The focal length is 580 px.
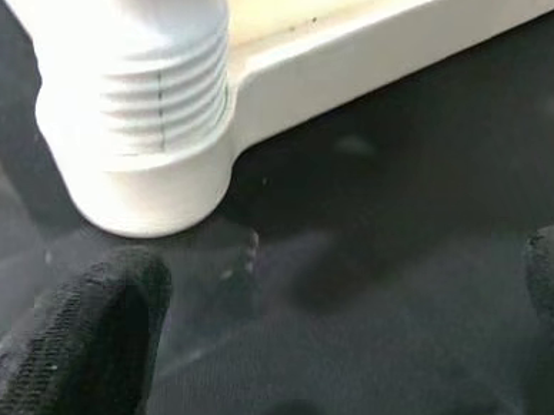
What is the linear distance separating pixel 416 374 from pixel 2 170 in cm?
13.9

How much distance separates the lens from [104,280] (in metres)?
0.08

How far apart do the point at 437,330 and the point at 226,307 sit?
0.201ft

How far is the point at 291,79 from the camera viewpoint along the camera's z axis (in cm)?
17.8

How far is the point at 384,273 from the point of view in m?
0.17

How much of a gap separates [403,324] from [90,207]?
95mm

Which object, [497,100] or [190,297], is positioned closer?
[190,297]

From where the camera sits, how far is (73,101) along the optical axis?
13.6cm

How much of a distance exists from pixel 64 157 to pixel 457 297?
11.9 cm

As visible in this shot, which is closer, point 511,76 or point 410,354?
point 410,354

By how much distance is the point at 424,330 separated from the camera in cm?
16.4

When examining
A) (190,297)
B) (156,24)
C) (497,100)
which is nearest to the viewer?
(156,24)

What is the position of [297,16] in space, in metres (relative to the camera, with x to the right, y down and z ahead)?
(0.008, -0.078, 0.234)

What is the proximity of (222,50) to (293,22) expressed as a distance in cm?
10.4

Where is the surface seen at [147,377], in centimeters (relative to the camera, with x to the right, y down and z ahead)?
(-2.0, 2.7, 9.2)

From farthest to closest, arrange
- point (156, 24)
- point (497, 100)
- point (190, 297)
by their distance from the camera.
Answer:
point (497, 100)
point (190, 297)
point (156, 24)

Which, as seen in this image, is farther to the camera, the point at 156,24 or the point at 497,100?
the point at 497,100

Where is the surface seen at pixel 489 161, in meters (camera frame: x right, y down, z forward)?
(0.077, -0.016, 0.204)

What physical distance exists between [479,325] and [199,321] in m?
0.08

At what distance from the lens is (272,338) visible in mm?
157

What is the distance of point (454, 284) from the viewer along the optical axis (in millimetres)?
174

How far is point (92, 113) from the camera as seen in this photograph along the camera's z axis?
0.448ft

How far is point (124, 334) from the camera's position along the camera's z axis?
8.3 cm
